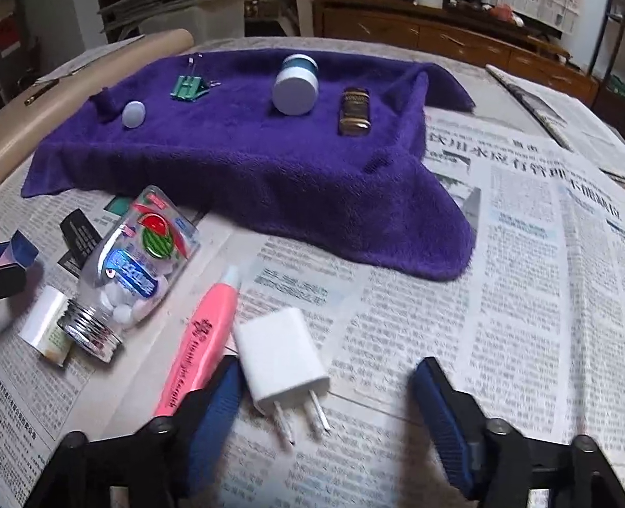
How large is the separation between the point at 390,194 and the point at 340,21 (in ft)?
6.93

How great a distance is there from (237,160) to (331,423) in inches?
4.95

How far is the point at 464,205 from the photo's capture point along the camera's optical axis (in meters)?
0.18

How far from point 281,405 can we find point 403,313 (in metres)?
0.07

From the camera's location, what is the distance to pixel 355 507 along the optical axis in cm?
8.5

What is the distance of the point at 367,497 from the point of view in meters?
0.09

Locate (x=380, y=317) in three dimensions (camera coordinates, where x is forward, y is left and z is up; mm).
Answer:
(133, -29, -27)

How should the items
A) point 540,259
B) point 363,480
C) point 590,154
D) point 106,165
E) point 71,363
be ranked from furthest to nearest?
1. point 590,154
2. point 106,165
3. point 540,259
4. point 71,363
5. point 363,480

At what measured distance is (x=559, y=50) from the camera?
117.4 centimetres

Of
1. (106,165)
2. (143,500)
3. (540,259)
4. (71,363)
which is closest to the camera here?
(143,500)

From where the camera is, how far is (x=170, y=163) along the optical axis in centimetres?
16.4

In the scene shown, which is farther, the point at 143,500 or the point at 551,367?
the point at 551,367

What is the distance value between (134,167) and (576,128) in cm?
46.3

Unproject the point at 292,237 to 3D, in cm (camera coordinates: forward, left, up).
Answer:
(16.5, 1.0, 0.9)

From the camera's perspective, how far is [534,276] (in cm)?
14.3

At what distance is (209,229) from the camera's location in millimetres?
172

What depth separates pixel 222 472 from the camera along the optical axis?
0.10 metres

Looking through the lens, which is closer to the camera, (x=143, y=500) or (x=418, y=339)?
(x=143, y=500)

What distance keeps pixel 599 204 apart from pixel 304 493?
285 millimetres

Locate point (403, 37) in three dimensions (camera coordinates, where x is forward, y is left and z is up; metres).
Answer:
(1.588, -0.530, 1.340)

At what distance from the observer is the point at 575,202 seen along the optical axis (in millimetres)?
178

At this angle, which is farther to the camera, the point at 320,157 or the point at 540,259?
the point at 320,157

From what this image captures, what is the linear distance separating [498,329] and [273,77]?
31.4 cm
